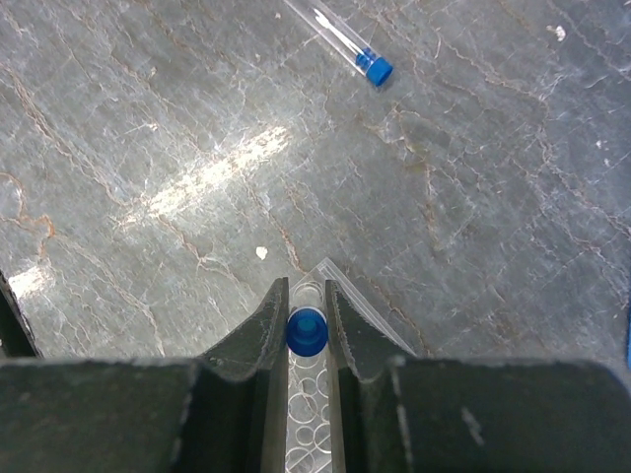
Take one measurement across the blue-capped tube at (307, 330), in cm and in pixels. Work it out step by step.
Actual size ≈ 1.6 cm
Edges: (307, 306), (307, 357)
Apparent size = 357 - 306 = 51 px
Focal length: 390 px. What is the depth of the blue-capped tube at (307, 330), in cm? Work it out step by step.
Distance from the camera = focal length · actual size / apparent size = 390 · 1.6 / 51 = 12.2 cm
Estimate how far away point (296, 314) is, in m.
0.12
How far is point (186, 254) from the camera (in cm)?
22.3
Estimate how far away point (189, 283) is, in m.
0.22
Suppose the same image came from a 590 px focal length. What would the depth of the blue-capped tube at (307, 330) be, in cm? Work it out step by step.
Distance from the camera = focal length · actual size / apparent size = 590 · 1.6 / 51 = 18.5 cm
